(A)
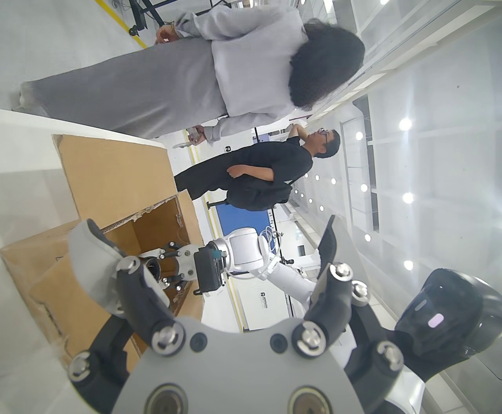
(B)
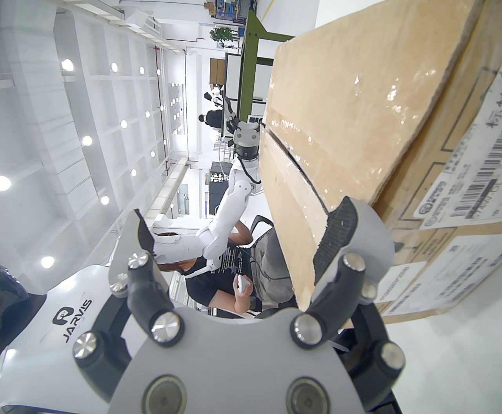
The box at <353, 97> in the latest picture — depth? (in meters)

0.1 metres

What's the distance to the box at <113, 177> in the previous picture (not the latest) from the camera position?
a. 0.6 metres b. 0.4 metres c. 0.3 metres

c.

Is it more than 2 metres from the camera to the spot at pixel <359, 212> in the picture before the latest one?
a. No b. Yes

b.

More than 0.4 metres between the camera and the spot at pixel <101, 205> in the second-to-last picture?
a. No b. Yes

a.

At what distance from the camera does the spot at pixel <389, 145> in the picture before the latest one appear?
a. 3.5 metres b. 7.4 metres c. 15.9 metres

a.

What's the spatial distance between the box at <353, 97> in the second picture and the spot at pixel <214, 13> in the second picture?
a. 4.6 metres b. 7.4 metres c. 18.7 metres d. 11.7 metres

b.

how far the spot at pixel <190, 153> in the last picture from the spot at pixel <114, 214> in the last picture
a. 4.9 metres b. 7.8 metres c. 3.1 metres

c.

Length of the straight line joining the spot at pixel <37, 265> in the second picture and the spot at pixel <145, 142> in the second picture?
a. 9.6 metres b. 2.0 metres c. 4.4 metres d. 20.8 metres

c.

